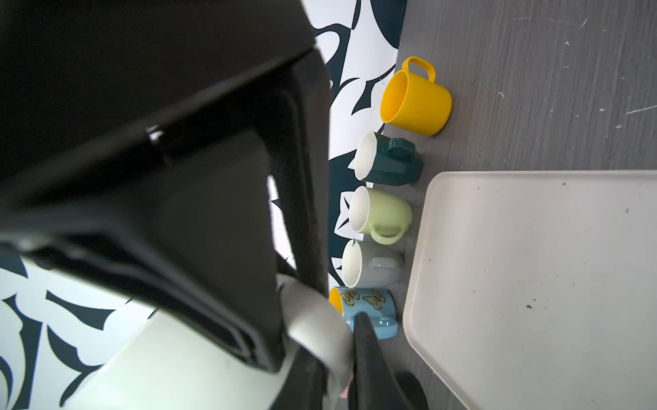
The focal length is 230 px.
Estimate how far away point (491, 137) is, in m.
0.32
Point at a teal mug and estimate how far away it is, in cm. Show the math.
Position in the image: (387, 166)
Edge pixels: (355, 154), (422, 168)
Span in pixels = sqrt((422 - 355)**2 + (168 - 154)**2) = 68 px
True span ~ 12.8 cm
Distance from the camera = focal length * true span / span in pixels = 230 * 12.8 / 68 = 43.3 cm
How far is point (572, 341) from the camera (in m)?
0.21
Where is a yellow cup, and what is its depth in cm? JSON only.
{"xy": [416, 101], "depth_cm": 36.6}
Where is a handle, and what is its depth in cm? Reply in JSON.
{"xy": [320, 330], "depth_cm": 7.4}
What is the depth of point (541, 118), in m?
0.27
